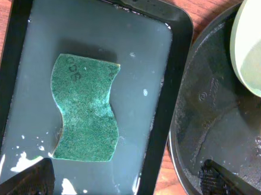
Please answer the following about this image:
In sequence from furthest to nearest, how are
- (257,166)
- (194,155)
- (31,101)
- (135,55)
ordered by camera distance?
(257,166)
(194,155)
(135,55)
(31,101)

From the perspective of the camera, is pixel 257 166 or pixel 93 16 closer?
pixel 93 16

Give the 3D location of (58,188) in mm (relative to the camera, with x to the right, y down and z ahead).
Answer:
(-90, 114, 236)

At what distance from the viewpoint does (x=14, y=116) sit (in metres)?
0.213

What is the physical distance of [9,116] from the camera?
212mm

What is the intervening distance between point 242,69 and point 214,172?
25.7 centimetres

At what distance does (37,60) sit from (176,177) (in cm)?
25.1

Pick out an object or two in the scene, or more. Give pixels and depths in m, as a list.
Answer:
- round tray (215,113): 0.292 m
- green scouring sponge (85,107): 0.211 m
- rectangular black tray (174,71): 0.249 m

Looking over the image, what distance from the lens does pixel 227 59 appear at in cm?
28.9

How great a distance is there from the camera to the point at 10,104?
0.210 metres

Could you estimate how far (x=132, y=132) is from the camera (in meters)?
0.258

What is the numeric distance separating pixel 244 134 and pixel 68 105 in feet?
0.910

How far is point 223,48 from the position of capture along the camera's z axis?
284 millimetres

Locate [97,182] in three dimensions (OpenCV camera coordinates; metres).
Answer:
(-0.044, 0.113, 0.250)

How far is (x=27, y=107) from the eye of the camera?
217 millimetres

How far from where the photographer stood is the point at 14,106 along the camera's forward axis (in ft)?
0.697

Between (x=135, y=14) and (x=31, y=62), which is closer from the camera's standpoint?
(x=31, y=62)

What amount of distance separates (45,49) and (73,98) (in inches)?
2.62
